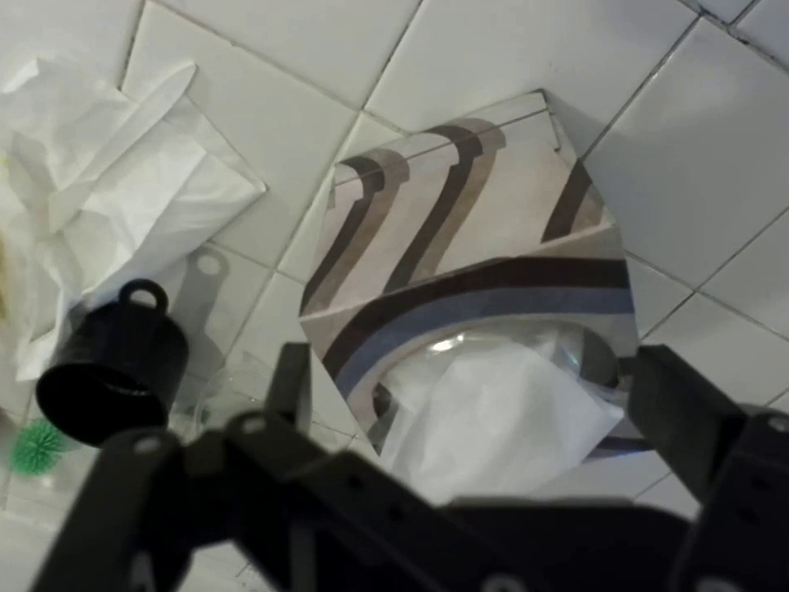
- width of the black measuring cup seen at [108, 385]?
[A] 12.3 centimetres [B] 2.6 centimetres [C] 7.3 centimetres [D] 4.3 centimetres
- [C] 7.3 centimetres
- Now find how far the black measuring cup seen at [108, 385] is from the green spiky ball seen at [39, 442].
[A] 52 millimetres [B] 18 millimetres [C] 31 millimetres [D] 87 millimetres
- [D] 87 millimetres
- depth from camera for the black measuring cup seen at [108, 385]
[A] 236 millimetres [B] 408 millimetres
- [B] 408 millimetres
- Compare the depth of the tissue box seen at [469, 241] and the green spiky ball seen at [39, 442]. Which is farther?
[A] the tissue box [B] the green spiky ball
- [B] the green spiky ball
